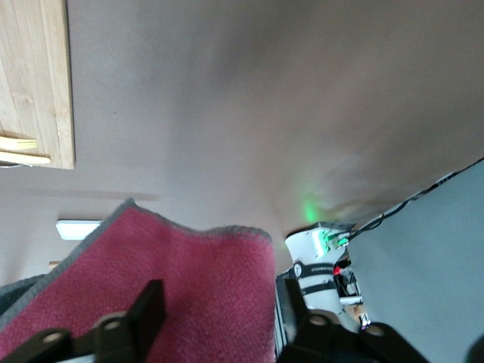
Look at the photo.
Give the lateral move that would center the gripper on the cloth at (x=189, y=291). In cm, please. -> Best guess: 1.9 cm to the left.
